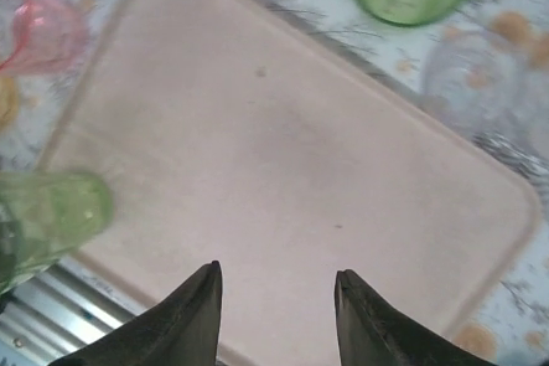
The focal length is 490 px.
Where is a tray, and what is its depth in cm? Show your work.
Pixel: (247, 149)
Edges: (87, 73), (455, 327)
Size in the image = √((455 − 87)² + (327 − 73)²) = 447 px
Actual size ≈ 38.0 cm
Depth = focal length × actual size / size in the image = 490 × 38.0 / 447 = 41.7 cm
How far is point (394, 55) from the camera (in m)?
0.383
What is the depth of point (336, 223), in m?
0.408
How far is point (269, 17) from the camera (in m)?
0.387
